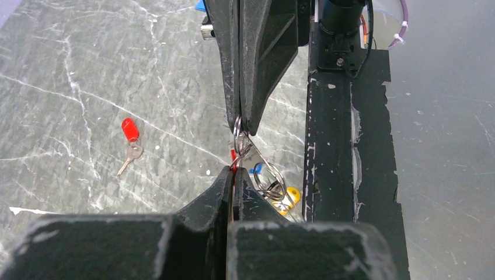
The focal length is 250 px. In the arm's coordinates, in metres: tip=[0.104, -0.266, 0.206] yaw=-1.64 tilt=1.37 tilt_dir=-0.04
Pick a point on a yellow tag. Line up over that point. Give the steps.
Yellow tag: at (282, 205)
Where the gripper would land: (261, 226)
Error right in the image: about 0.028 m
Error up in the image: about 0.024 m
Image right, in the arm's axes = (cos(yaw), sin(yaw)) = (cos(-1.64), sin(-1.64)) = (-0.069, -0.998)
Image up, in the arm's axes = (-sin(yaw), cos(yaw)) = (0.998, -0.069)
Move = error right * image right + error up * image up = 0.028 * (-0.069, -0.998) + 0.024 * (0.998, -0.069) = (0.022, -0.030) m
Goal = tip + move = (0.104, -0.266) + (0.022, -0.030) = (0.126, -0.296) m
Length of the move = sqrt(0.022^2 + (-0.030)^2) = 0.037 m
Lined up to begin with (within 0.02 m)? 0.037 >= 0.02, so no
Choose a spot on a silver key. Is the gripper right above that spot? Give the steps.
Silver key: at (135, 151)
Where the gripper would land: (261, 226)
Error right in the image: about -0.195 m
Error up in the image: about 0.112 m
Image right, in the arm's axes = (cos(yaw), sin(yaw)) = (cos(-1.64), sin(-1.64)) = (-0.069, -0.998)
Image up, in the arm's axes = (-sin(yaw), cos(yaw)) = (0.998, -0.069)
Move = error right * image right + error up * image up = -0.195 * (-0.069, -0.998) + 0.112 * (0.998, -0.069) = (0.125, 0.187) m
Goal = tip + move = (0.104, -0.266) + (0.125, 0.187) = (0.229, -0.079) m
Length of the move = sqrt(0.125^2 + 0.187^2) = 0.225 m
Lined up (within 0.02 m)? 0.225 >= 0.02, so no
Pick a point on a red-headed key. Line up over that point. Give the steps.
Red-headed key: at (129, 128)
Where the gripper would land: (261, 226)
Error right in the image: about -0.210 m
Error up in the image: about 0.150 m
Image right, in the arm's axes = (cos(yaw), sin(yaw)) = (cos(-1.64), sin(-1.64)) = (-0.069, -0.998)
Image up, in the arm's axes = (-sin(yaw), cos(yaw)) = (0.998, -0.069)
Move = error right * image right + error up * image up = -0.210 * (-0.069, -0.998) + 0.150 * (0.998, -0.069) = (0.164, 0.199) m
Goal = tip + move = (0.104, -0.266) + (0.164, 0.199) = (0.268, -0.067) m
Length of the move = sqrt(0.164^2 + 0.199^2) = 0.258 m
Lined up to begin with (within 0.02 m)? 0.258 >= 0.02, so no
